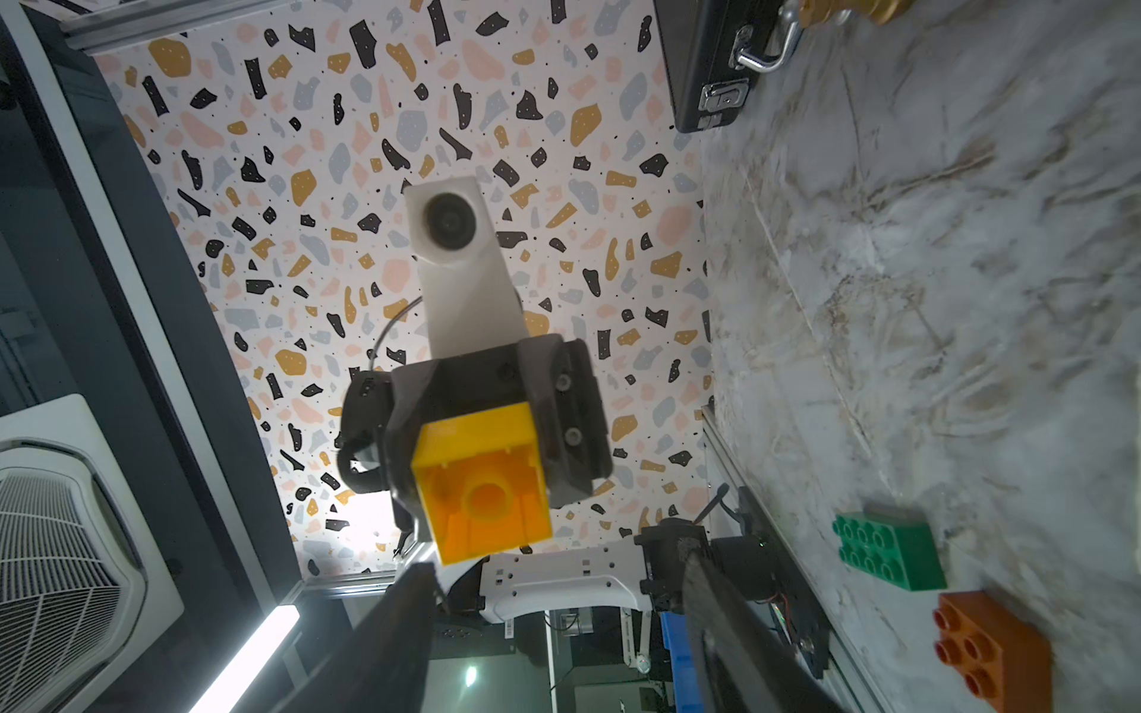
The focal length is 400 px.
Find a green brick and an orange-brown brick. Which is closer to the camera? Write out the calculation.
Green brick: pixel (889, 545), depth: about 22.9 cm
Orange-brown brick: pixel (992, 647), depth: about 17.5 cm
Comparison: 17.5 < 22.9
Closer to the camera: orange-brown brick
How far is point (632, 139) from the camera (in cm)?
63.9
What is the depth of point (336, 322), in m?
0.772
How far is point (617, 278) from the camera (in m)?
0.703
